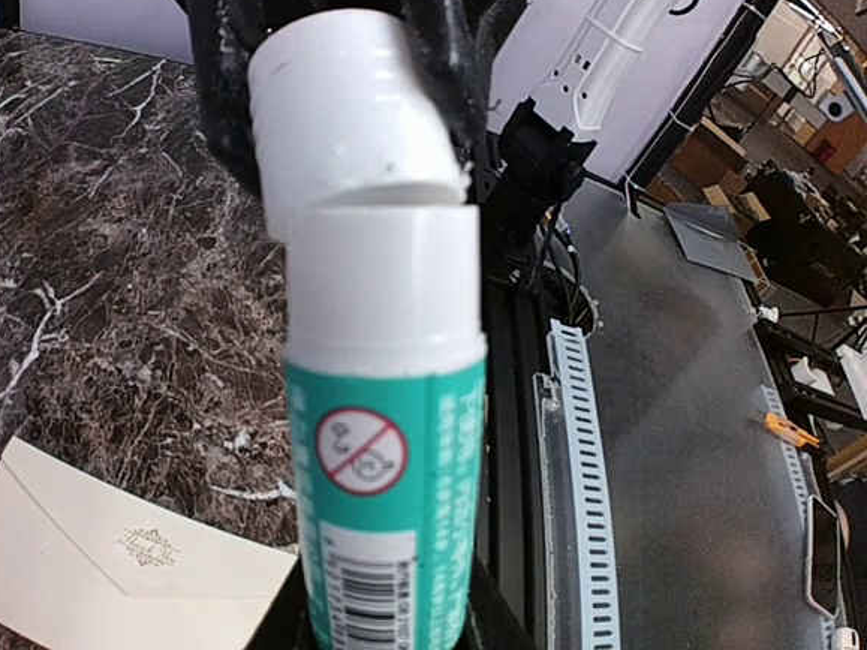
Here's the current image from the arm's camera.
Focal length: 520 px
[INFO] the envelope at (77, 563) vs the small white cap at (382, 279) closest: small white cap
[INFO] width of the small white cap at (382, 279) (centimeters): 2.0
